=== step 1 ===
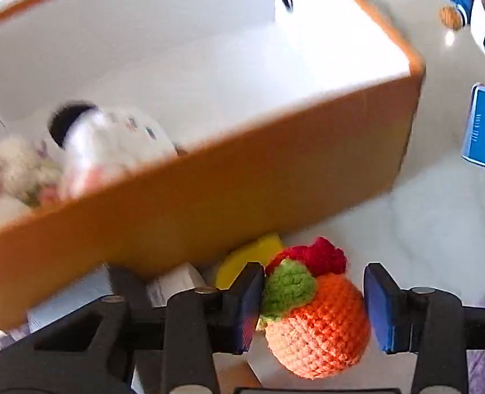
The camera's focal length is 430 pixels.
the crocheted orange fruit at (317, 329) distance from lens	128 mm
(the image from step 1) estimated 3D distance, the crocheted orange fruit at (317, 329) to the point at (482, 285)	174 mm
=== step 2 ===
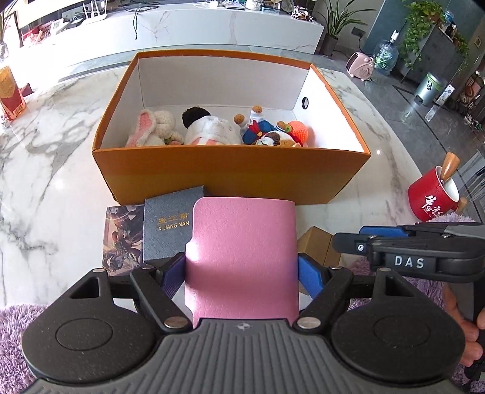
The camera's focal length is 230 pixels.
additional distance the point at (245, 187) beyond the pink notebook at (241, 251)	122 mm
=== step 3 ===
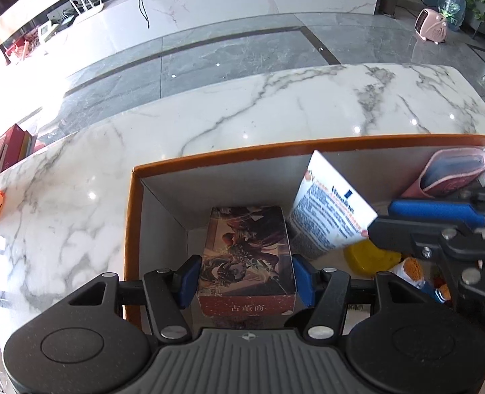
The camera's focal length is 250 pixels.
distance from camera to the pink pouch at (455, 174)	139 mm
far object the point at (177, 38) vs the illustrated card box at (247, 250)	the point at (177, 38)
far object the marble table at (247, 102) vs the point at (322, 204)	the marble table at (247, 102)
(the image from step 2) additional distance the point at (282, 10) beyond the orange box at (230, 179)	1127 mm
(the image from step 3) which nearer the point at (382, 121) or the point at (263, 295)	the point at (263, 295)
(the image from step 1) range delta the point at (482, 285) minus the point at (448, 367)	177 mm
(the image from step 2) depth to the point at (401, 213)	348 mm
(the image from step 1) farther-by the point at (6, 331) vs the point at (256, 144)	68 mm
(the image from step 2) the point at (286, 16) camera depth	1289 mm
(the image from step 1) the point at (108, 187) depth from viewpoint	187 mm
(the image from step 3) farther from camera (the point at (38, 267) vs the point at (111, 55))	the point at (111, 55)
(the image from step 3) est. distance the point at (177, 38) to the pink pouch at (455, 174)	1426 mm
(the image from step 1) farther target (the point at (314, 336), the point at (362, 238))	the point at (362, 238)
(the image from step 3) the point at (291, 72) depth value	334 mm
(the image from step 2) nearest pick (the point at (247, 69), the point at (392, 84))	the point at (247, 69)
